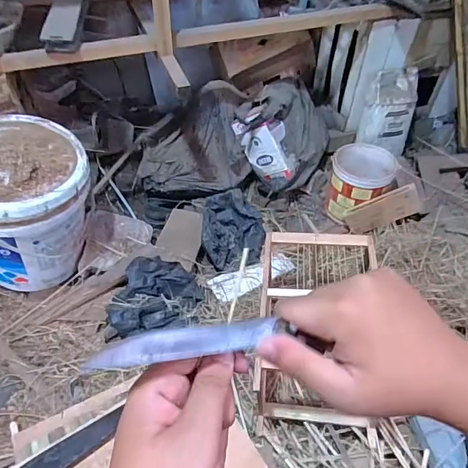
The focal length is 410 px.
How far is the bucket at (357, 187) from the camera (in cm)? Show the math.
Edges: (342, 146), (342, 222)
Real size ≈ 22.6 cm
Size in pixels = 222 − 146 = 76 px
Distance = focal length × real size / size in pixels = 410 × 22.6 / 76 = 121.9 cm
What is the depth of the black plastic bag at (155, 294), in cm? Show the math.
Edges: (111, 299), (203, 299)
Real size ≈ 22.4 cm
Size in pixels = 203 − 111 = 92 px
Distance = focal length × real size / size in pixels = 410 × 22.4 / 92 = 99.8 cm
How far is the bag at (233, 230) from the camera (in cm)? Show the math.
Edges: (234, 189), (233, 270)
Real size ≈ 22.4 cm
Size in pixels = √((234 − 233)² + (270 − 189)²) = 81 px
Distance = focal length × real size / size in pixels = 410 × 22.4 / 81 = 113.4 cm
